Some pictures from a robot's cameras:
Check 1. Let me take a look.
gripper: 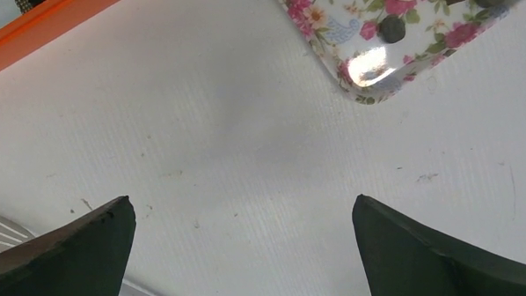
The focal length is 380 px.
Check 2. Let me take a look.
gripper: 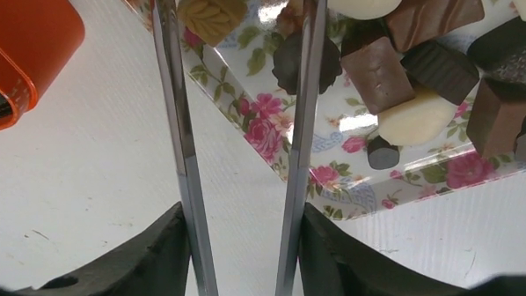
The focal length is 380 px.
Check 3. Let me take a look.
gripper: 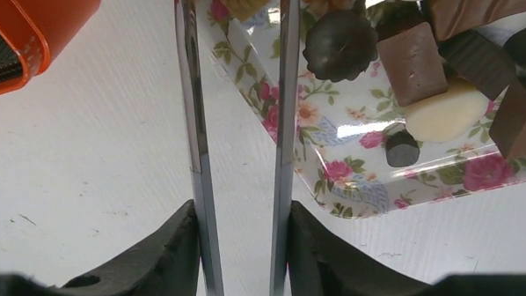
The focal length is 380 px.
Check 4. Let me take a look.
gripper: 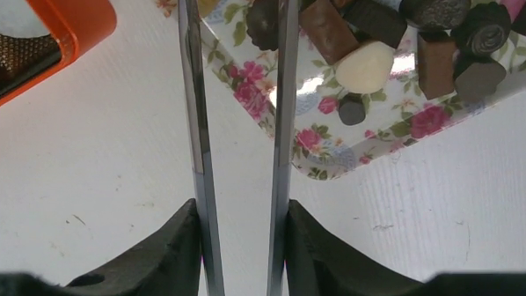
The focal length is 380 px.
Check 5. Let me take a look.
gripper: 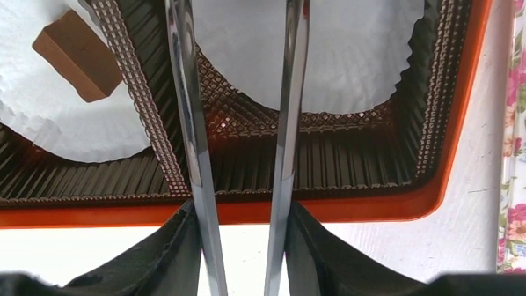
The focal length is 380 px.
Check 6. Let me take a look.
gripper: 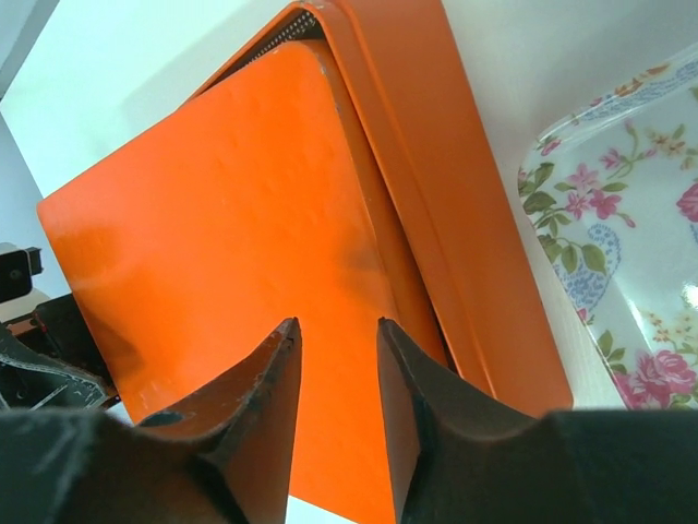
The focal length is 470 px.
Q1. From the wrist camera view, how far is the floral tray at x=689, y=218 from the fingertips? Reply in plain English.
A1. Roughly 11.4 centimeters.

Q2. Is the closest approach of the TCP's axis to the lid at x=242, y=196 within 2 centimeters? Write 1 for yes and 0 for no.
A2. 0

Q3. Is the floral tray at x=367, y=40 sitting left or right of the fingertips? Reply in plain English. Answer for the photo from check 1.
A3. My answer: right.

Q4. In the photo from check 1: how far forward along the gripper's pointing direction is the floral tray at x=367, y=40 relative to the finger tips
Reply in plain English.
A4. Around 17.0 centimeters to go.

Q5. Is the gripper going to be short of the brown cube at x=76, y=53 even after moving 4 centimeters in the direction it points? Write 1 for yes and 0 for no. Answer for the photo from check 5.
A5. 1

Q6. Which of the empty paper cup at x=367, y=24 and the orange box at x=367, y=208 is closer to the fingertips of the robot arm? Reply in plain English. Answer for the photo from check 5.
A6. I'd say the orange box.

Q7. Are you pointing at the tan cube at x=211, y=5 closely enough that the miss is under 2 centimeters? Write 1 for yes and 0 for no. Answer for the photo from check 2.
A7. 0

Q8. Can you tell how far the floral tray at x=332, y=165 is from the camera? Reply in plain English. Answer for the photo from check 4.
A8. Around 28.1 centimeters.

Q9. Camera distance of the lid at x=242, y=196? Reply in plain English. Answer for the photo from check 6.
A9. 18.4 centimeters, roughly.

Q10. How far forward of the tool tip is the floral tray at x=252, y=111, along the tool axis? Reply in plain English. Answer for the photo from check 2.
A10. Estimated 6.5 centimeters.

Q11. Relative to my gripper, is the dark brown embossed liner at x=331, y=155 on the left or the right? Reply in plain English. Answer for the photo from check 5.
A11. From what I can see, right.

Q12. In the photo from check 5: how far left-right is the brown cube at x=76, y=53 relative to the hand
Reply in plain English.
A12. Roughly 7.0 centimeters to the left.

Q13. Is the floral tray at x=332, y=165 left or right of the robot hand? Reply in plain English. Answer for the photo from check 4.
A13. Going by the photo, right.

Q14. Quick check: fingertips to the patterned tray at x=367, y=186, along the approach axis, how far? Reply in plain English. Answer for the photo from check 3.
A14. Around 5.6 centimeters forward.

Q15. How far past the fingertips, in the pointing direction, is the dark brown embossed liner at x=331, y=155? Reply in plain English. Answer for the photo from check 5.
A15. Something like 3.0 centimeters.

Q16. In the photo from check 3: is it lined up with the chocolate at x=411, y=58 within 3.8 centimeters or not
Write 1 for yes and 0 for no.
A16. 0

